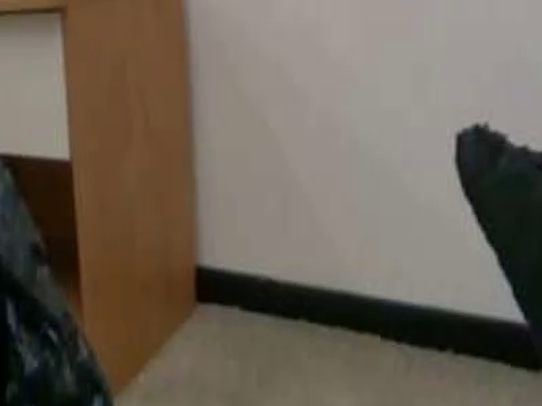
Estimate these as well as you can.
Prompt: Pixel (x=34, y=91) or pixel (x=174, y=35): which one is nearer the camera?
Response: pixel (x=34, y=91)

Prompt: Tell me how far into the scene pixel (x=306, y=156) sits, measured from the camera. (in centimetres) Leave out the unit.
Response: 108.7

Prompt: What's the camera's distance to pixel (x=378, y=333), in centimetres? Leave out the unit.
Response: 109.9

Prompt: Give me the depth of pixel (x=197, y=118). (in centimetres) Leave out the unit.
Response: 114.0

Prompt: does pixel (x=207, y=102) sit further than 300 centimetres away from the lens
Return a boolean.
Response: false

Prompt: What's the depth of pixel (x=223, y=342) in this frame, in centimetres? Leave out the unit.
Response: 107.5

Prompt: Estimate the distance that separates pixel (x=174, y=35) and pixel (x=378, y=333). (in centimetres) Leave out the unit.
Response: 47.5

